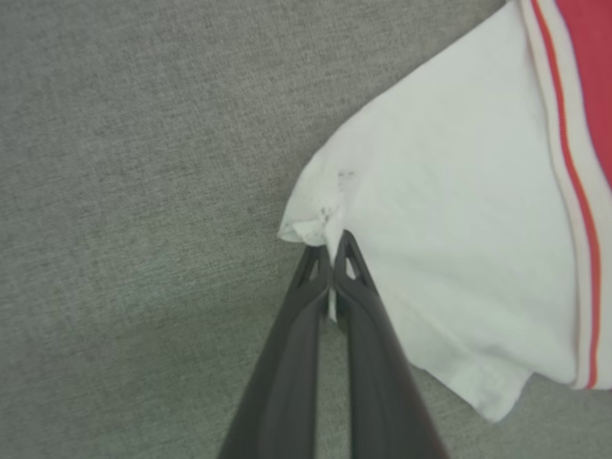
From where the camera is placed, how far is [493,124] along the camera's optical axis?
0.116 meters

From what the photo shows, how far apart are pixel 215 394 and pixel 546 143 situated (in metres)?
0.163

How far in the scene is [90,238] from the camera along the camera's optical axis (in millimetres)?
112

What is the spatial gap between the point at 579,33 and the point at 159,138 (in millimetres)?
163

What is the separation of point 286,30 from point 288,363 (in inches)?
4.29

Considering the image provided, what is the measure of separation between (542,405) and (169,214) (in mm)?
175

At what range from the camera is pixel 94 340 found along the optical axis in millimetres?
115

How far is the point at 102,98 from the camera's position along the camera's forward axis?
10.9 centimetres

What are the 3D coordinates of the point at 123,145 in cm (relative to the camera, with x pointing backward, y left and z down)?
(-11.0, 6.4, -3.0)

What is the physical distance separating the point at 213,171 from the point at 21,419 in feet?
0.389

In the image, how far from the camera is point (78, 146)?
4.31 inches

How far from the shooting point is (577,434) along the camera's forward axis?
0.448 ft

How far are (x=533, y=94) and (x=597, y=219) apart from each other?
0.186 ft

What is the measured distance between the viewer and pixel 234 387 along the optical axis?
0.394 ft

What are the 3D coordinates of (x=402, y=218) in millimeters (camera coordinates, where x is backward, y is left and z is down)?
(-113, -36, -4)

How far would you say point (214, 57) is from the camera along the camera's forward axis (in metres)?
0.109

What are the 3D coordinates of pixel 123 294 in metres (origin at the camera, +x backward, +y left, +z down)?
(-0.114, 0.065, 0.023)

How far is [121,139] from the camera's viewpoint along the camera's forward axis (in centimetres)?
11.0
